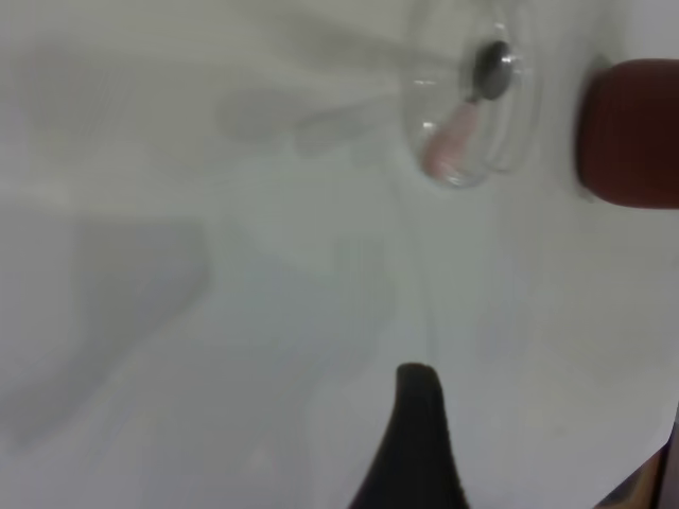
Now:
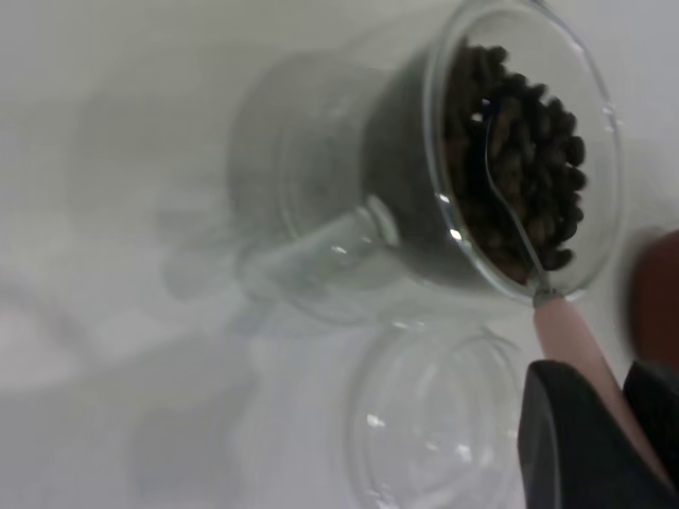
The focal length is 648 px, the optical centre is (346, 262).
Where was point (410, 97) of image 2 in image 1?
out of view
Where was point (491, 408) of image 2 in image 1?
[497, 105]
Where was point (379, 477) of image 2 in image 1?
[423, 89]
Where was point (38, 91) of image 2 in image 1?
out of view
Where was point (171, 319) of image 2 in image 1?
out of view
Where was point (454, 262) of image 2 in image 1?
out of view
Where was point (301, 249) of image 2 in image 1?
out of view
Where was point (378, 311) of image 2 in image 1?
out of view
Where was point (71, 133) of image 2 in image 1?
out of view
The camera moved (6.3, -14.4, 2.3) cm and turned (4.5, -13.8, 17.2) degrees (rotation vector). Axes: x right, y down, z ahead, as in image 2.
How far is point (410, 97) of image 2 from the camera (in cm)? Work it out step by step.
In image 1: out of view, so can't triangulate
Depth by eye ≈ 17.3 cm
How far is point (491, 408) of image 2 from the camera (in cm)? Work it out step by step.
In image 1: (497, 105)
Lens distortion: small
Corrected for the turn = (497, 105) rotated by (-4.5, 13.8, -17.2) degrees = (616, 83)
Disparity in y = 83 - 408 = -325 px
Pixels from centre = 83 - 262 = -179 px
Depth = (focal length * move down - pixels from centre * move ahead) / disparity = (648 * (-14.4) - (-179) * 2.3) / (-325) = (-9331.2 - (-411.7)) / (-325) = -8919.5 / (-325) = 27.4 cm
